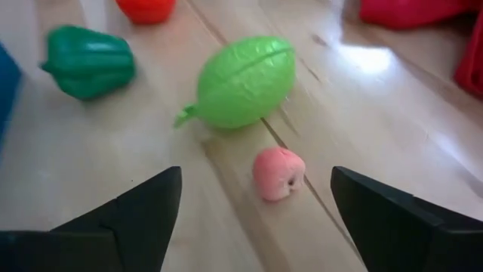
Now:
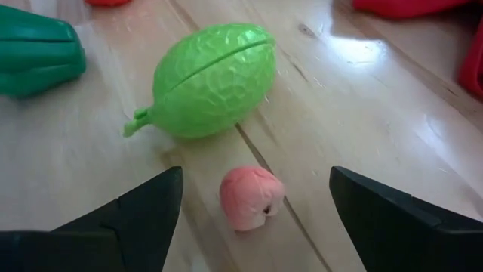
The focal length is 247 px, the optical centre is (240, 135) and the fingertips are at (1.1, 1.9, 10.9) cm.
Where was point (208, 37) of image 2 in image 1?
[242, 46]
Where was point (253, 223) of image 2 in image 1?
[280, 193]
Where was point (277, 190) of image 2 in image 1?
[300, 165]
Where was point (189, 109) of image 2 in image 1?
[230, 102]
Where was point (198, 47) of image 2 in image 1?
[235, 54]
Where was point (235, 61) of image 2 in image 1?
[265, 65]
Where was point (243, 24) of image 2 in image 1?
[267, 36]
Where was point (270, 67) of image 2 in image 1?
[291, 70]
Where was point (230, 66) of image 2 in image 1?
[261, 69]
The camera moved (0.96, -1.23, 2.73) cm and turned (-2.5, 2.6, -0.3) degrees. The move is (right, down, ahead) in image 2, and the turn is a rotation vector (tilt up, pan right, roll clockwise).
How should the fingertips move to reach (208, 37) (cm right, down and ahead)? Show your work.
Match in image 1: (242, 46)
Lens distortion: small
Corrected for the turn = (242, 46) rotated by (2.5, -2.6, 0.3) degrees = (231, 34)
Parallax in x = 231 − 208 = 23 px
Pixels from centre = 231 − 240 = -9 px
Depth = (focal length × move right − pixels from centre × move ahead) ÷ parallax = (247 × 0.96 − (-9) × 2.73) ÷ 23 = (237.12 − (-24.57)) ÷ 23 = 261.69 ÷ 23 = 11.4 cm
Right of the camera = (x − centre x) × depth ÷ focal length = (208 − 240) × 11.4 ÷ 247 = -1.5 cm
Down from the camera = (y − centre y) × depth ÷ focal length = (37 − 135) × 11.4 ÷ 247 = -4.5 cm
Offset = (right, down, depth) − fingertips = (-1.5, -4.5, 11.4) − (1.1, 1.9, 10.9) = (-2.6, -6.4, 0.5) cm
If I closed now, would that point be between the fingertips? no
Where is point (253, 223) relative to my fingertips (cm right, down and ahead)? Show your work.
Match in image 1: (280, 193)
Lens distortion: small
Corrected for the turn = (280, 193) rotated by (2.5, -2.6, 0.3) degrees = (268, 182)
Parallax in y = 182 − 223 = -41 px
Pixels from centre = 182 − 135 = 47 px
Depth = (focal length × move down − pixels from centre × move ahead) ÷ parallax = (247 × (-1.23) − 47 × 2.73) ÷ (-41) = (-303.81 − 128.31) ÷ (-41) = -432.12 ÷ (-41) = 10.5 cm
Right of the camera = (x − centre x) × depth ÷ focal length = (253 − 240) × 10.5 ÷ 247 = 0.6 cm
Down from the camera = (y − centre y) × depth ÷ focal length = (223 − 135) × 10.5 ÷ 247 = 3.7 cm
Offset = (right, down, depth) − fingertips = (0.6, 3.7, 10.5) − (1.1, 1.9, 10.9) = (-0.5, 1.8, -0.4) cm
If I closed now, would that point be between the fingertips? maybe
